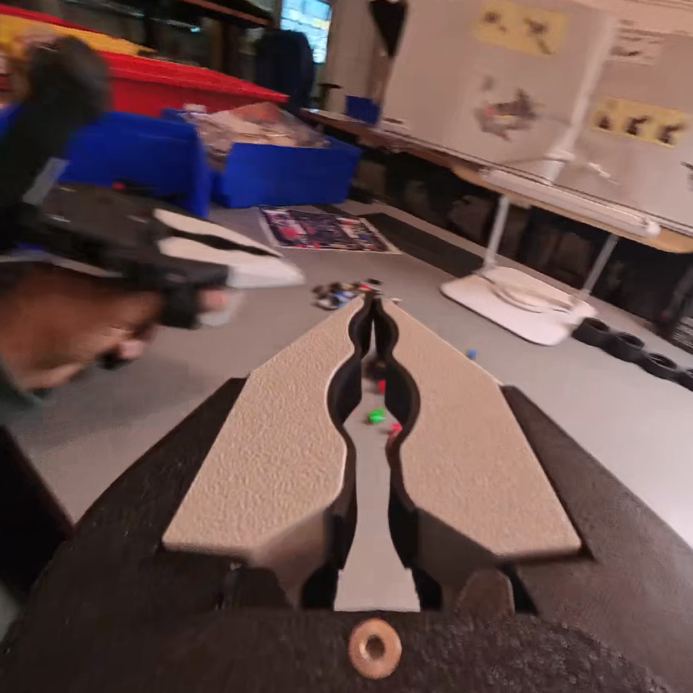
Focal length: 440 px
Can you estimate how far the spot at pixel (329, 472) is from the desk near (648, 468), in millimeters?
Just about 405 millimeters.

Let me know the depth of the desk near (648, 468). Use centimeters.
36.8 centimeters or so.

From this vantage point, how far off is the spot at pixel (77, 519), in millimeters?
It's about 248 millimeters away.

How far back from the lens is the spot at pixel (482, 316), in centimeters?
That's 56.1 centimeters.

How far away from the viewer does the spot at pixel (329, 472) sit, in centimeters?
About 7.6 centimeters from the camera.

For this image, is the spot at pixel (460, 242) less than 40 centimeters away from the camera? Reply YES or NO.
NO.

